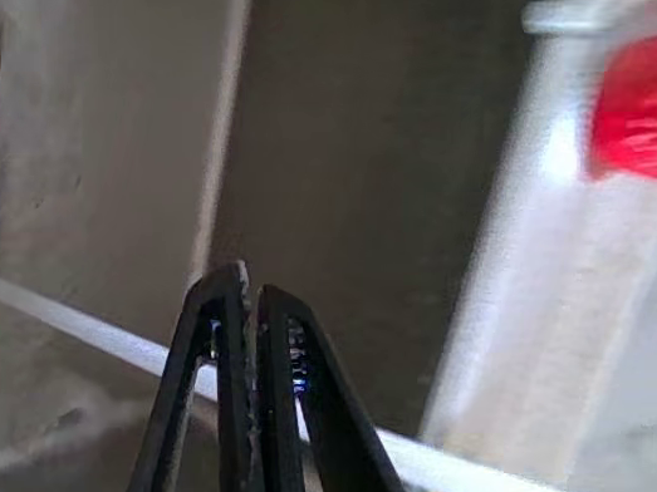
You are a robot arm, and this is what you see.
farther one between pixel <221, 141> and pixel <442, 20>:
Pixel <221, 141>
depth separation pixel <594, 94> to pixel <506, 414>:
4.1 inches
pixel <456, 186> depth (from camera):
19.6 inches
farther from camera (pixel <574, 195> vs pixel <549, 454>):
Pixel <549, 454>
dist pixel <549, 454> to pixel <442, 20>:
12.5 inches
